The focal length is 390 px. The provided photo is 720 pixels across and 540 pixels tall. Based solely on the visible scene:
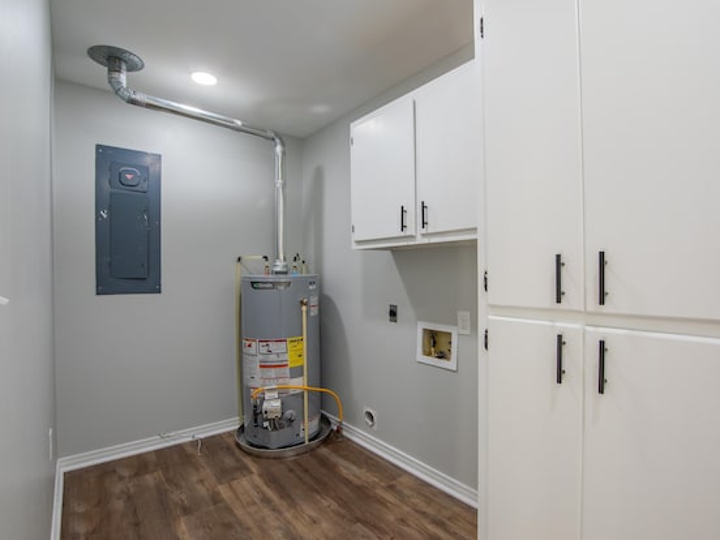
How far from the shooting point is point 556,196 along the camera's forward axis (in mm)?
1214

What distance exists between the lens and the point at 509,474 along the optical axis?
1361mm

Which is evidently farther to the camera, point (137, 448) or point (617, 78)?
point (137, 448)

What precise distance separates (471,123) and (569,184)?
2.51 feet

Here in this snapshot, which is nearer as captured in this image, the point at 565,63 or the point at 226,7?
the point at 565,63

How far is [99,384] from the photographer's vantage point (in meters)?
2.78

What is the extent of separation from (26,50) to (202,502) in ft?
7.40

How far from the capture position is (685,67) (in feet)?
3.14

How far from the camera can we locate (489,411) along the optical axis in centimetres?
143

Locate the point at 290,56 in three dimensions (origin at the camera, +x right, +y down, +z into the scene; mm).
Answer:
(-419, -1297, 2375)

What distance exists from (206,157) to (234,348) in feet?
5.26

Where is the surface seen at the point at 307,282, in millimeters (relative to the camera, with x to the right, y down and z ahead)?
(-404, 95, 3022)

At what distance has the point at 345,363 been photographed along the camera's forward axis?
127 inches

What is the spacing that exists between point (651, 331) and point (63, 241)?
3.25 m

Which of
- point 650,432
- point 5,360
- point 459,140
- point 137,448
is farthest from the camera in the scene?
point 137,448

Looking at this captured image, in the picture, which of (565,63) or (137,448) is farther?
(137,448)

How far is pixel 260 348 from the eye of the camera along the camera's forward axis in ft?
9.48

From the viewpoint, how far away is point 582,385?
1.17 metres

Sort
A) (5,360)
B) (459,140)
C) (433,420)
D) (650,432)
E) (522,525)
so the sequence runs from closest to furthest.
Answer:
(5,360) → (650,432) → (522,525) → (459,140) → (433,420)

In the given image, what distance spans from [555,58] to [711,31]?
15.4 inches

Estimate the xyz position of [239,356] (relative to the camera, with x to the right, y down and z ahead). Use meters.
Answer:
(-1.02, 0.74, 3.34)

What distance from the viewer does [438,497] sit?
7.45 feet

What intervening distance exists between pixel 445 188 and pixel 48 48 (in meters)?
2.15
